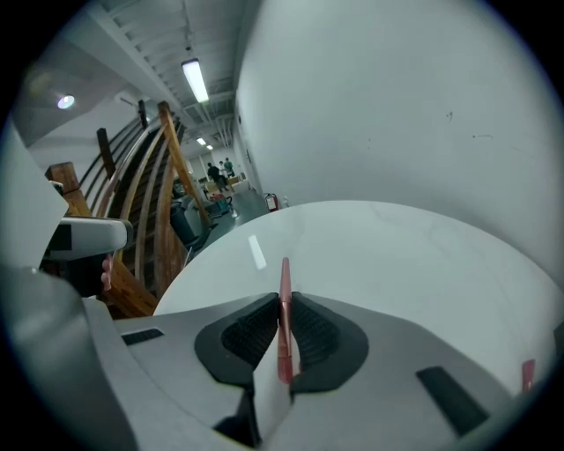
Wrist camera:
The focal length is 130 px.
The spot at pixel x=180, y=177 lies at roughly 1.88 metres from the camera.
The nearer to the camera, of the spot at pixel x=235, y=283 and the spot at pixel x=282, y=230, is the spot at pixel x=235, y=283.
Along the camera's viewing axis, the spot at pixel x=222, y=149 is 3.99 metres out.
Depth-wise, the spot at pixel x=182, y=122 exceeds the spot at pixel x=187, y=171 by 0.41 metres.
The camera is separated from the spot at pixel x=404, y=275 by 0.13 metres.
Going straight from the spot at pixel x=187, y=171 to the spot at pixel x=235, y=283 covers 2.64 metres.
